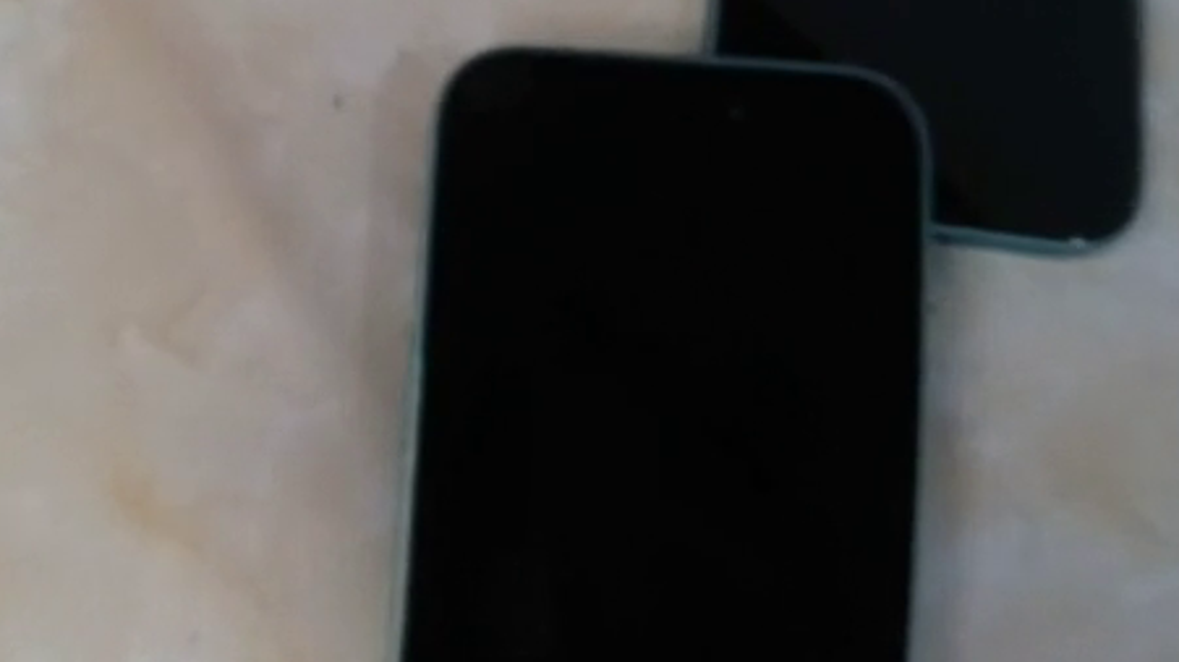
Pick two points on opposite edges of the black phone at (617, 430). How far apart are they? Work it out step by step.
Actual span: about 7.0 cm
Endpoints: (415, 418), (915, 449)
Apparent span = sqrt((915 - 415)^2 + (449 - 418)^2) = 501 px
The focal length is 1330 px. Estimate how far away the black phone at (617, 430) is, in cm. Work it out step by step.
Depth = focal length * actual span / apparent span = 1330 * 7.0 / 501 = 18.6 cm
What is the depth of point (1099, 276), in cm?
19.5
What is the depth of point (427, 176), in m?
0.202
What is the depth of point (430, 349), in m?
0.181
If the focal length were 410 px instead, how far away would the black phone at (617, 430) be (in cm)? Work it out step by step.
Depth = focal length * actual span / apparent span = 410 * 7.0 / 501 = 5.7 cm
